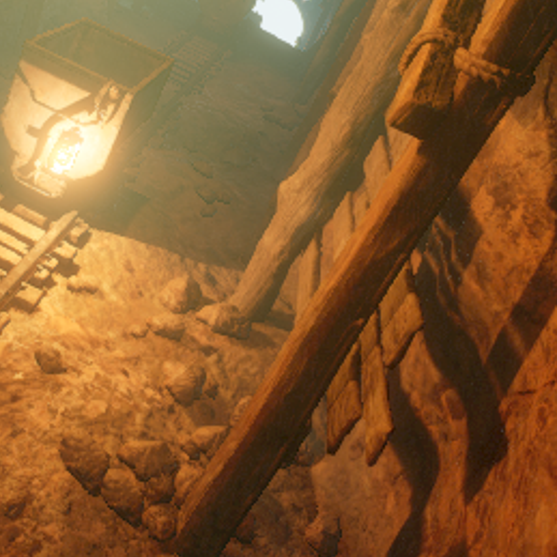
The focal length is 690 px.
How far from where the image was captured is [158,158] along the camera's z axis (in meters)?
8.05

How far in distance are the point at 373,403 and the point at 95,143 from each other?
3.42m

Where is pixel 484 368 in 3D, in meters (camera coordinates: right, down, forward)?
(0.91, 0.38, 3.64)

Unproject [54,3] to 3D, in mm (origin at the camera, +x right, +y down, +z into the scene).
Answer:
(-3921, -4882, 11148)

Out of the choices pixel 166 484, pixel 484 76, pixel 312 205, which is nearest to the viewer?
pixel 484 76

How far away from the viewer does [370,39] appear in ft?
17.1

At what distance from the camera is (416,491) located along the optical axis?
14.0 feet

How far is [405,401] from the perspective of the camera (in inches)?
176

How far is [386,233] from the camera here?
303cm

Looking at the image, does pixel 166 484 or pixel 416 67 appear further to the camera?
pixel 166 484

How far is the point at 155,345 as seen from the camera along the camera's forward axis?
5.45 metres

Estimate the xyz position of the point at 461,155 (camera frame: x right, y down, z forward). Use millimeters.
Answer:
(677, -494, 2833)

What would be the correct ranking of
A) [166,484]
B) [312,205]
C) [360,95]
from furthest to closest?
[312,205]
[360,95]
[166,484]

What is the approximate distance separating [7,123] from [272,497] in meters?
3.48

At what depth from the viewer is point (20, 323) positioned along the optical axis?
15.7 feet

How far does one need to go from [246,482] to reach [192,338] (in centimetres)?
216

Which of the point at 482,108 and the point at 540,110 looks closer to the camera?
the point at 482,108

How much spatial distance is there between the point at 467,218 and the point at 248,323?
7.93ft

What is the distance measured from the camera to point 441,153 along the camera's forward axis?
2.84 metres

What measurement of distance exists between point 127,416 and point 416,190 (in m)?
2.56

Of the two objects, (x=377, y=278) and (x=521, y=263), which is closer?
(x=377, y=278)

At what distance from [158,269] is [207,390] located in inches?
55.7

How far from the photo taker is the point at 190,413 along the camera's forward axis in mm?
5048
